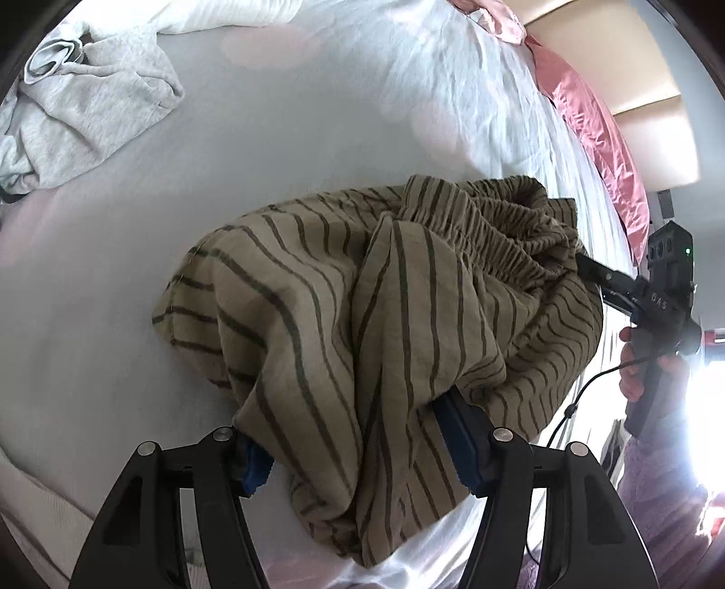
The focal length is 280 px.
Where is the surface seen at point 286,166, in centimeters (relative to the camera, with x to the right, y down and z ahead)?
(-3.8, -7.0, 12.5)

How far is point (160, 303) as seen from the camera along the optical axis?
93 millimetres

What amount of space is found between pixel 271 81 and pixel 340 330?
154 mm

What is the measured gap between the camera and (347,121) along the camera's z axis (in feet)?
0.469

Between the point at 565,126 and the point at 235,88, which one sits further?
the point at 565,126

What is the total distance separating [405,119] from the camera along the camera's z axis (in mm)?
164

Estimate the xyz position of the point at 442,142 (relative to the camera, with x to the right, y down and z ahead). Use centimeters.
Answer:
(6.1, -12.3, 17.8)

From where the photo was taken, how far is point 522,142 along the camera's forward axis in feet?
0.811

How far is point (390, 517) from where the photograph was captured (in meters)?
0.083

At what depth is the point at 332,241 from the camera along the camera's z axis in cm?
10.5

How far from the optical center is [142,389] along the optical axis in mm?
88

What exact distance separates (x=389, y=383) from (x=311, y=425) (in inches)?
1.09

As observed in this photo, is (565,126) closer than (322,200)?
No

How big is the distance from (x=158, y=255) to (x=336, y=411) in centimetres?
9.9

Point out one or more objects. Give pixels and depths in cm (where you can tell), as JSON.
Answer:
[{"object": "pink cover", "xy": [598, 150]}, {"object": "pale bed sheet", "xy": [281, 150], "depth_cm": 12.4}, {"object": "grey sweatshirt", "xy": [86, 113]}, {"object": "elastic waistband", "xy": [485, 240]}]

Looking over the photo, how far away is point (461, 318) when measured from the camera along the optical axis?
92 millimetres

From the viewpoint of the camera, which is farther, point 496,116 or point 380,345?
point 496,116

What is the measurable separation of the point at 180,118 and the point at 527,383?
23.0cm
